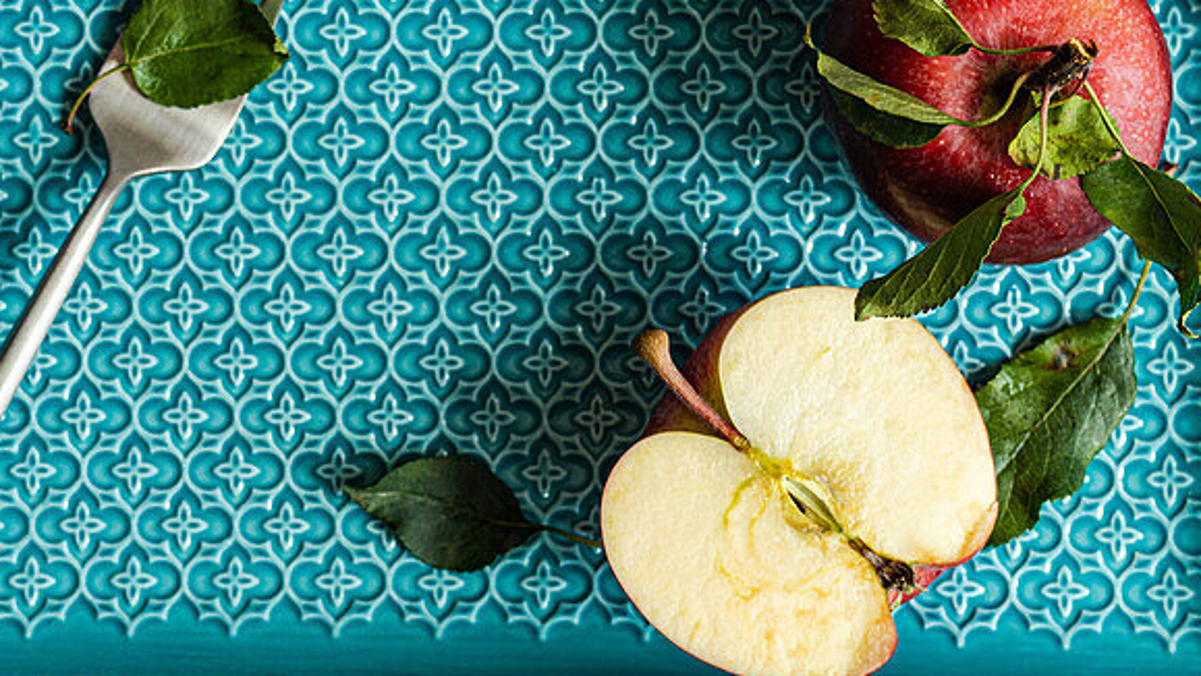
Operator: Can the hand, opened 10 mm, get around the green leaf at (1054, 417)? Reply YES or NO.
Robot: NO.
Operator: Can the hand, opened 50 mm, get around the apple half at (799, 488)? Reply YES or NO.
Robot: NO.
